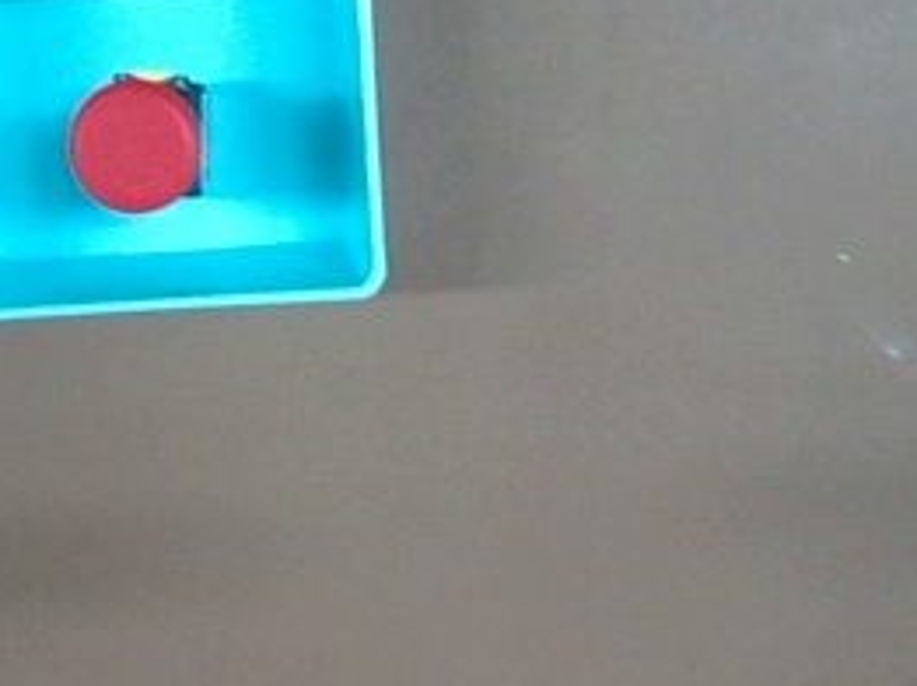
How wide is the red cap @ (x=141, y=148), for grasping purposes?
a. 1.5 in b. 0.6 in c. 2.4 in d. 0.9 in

a

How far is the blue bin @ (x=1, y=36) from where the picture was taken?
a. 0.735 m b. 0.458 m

b

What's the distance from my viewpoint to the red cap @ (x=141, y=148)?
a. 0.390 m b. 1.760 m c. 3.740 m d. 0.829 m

a

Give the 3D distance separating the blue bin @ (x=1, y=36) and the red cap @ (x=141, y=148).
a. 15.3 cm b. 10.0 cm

b

